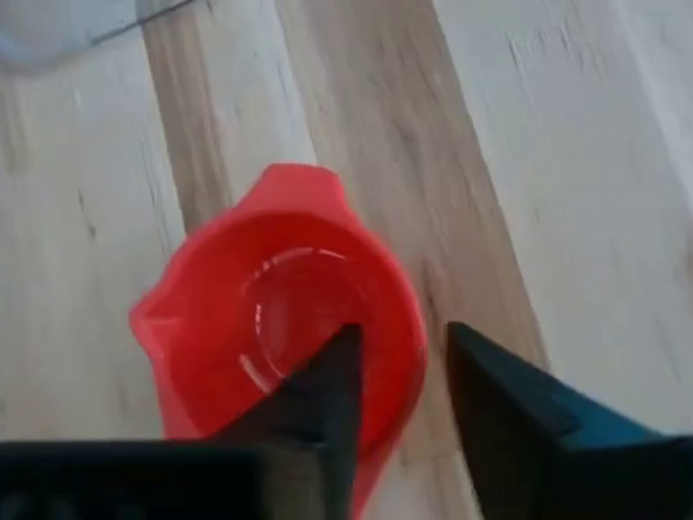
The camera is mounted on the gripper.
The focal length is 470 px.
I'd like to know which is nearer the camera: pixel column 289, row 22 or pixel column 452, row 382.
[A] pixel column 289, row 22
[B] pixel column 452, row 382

B

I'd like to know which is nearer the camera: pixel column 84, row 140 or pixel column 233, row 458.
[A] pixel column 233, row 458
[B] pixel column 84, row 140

A

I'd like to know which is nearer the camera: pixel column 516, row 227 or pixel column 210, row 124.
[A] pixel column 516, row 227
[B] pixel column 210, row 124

A

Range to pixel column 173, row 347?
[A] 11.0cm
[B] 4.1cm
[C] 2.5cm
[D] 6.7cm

A

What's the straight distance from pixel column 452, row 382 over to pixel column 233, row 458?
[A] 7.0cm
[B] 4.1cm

A

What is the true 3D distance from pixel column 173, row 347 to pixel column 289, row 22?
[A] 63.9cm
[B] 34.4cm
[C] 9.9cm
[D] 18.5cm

C

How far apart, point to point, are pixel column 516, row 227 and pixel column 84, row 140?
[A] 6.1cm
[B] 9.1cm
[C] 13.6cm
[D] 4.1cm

C

